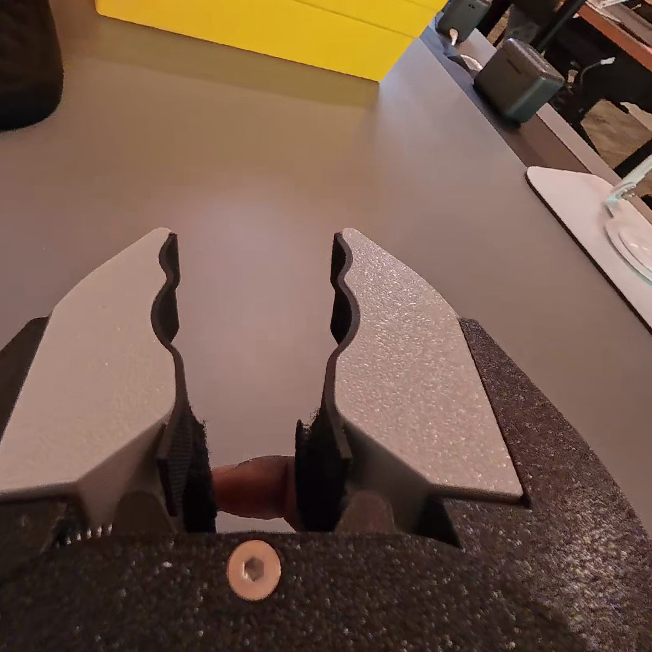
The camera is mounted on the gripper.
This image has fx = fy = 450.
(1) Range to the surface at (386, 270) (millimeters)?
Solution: 110 millimeters
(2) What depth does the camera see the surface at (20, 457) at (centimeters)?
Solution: 6.3 centimeters
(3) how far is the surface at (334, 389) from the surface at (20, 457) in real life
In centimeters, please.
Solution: 5.0 centimeters
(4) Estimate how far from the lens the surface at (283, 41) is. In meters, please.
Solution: 0.338 meters
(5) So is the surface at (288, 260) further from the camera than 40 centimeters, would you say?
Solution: no
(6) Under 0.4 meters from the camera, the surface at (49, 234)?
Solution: yes
